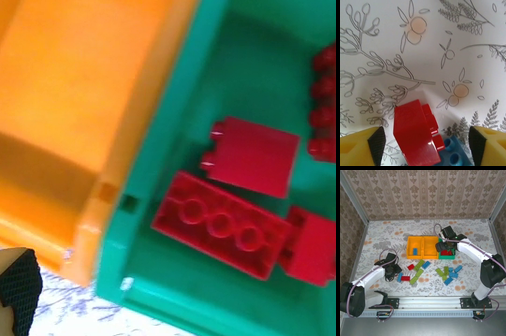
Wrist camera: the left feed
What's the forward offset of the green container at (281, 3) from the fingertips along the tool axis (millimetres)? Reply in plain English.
The remaining forward travel before the fingers are even with the green container at (281, 3) is 123 millimetres.
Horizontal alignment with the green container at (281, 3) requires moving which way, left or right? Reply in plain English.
To reach the green container at (281, 3), the hand has to go right.
